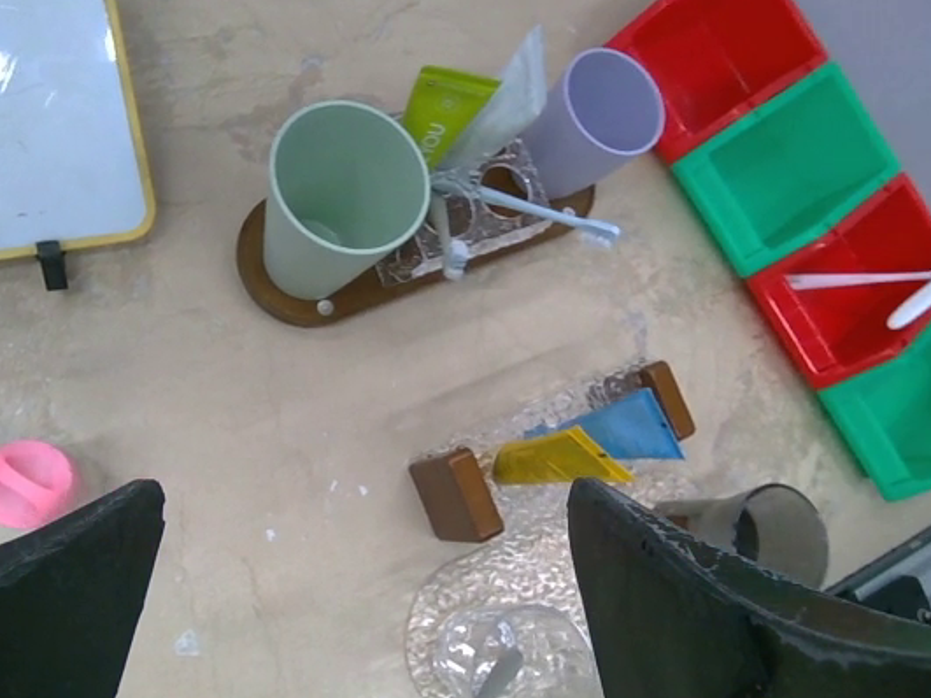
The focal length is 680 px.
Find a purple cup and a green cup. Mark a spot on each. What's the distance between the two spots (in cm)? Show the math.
Purple cup: pixel (600, 118), depth ≈ 50.5 cm
Green cup: pixel (348, 172), depth ≈ 41.9 cm
Gap in the image plane ≈ 19.3 cm
Depth gap = 50.5 − 41.9 = 8.6 cm
Straight-line distance = √(gap in the image plane² + depth gap²) = √(19.3² + 8.6²) = 21.1 cm
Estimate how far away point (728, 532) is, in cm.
45.3
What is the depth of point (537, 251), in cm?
57.2
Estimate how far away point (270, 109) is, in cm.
52.1
